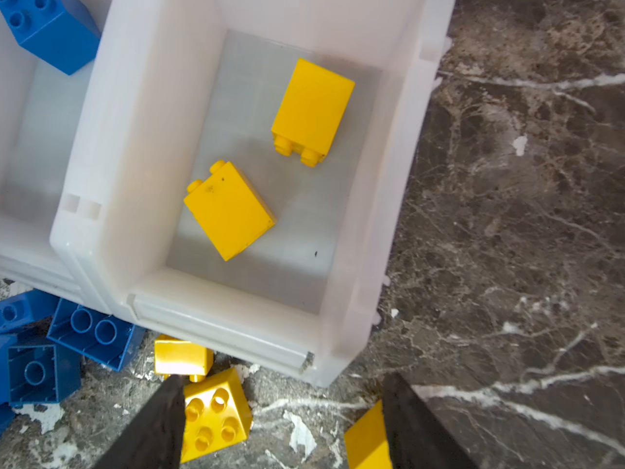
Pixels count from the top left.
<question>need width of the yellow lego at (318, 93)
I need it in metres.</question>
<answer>It measures about 0.031m.</answer>
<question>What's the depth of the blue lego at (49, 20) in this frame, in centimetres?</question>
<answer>That's 17.4cm.</answer>
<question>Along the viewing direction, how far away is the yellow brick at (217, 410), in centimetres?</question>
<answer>Looks like 18.3cm.</answer>
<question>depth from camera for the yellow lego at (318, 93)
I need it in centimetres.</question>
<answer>16.9cm.</answer>
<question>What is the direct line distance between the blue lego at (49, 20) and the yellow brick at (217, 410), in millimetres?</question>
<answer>approx 218mm</answer>
